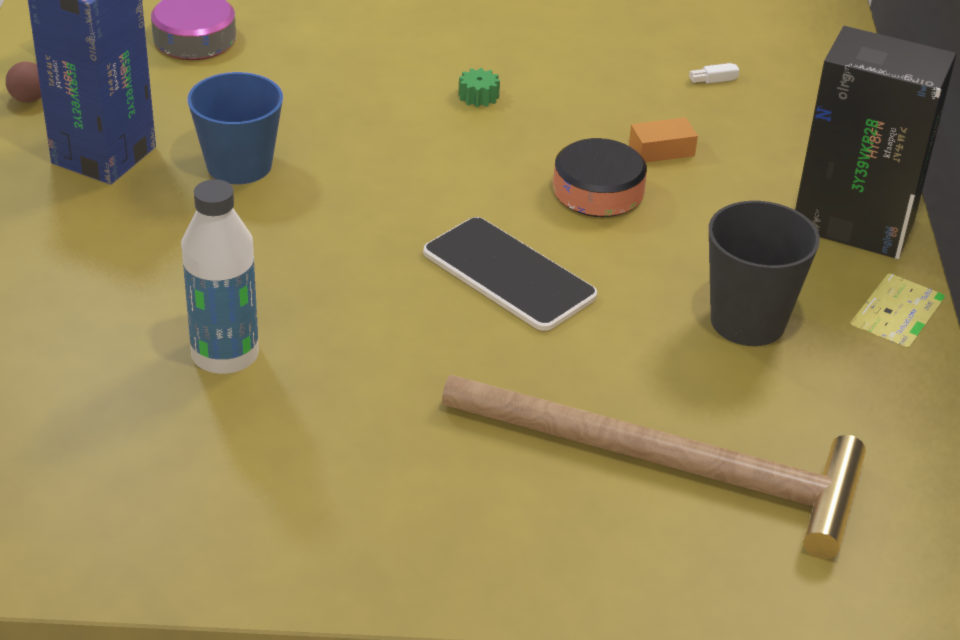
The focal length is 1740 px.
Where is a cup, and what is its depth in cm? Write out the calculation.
Position in the image: (752, 288)
Edges: (764, 201), (764, 344)
Size in the image = 344 - 201 = 143 px
Physical size: about 12.0 cm
Distance from the camera = focal length * physical size / size in the image = 1740 * 12.0 / 143 = 146.0 cm
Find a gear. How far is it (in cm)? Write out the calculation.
Position in the image: (479, 87)
Edges: (458, 88), (499, 88)
Size in the image = 499 - 458 = 41 px
Physical size: about 4.1 cm
Distance from the camera = focal length * physical size / size in the image = 1740 * 4.1 / 41 = 174.0 cm
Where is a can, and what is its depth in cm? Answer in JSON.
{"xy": [193, 28], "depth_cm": 175.1}
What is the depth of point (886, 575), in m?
1.272
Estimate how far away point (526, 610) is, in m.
1.233
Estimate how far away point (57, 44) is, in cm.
152.6
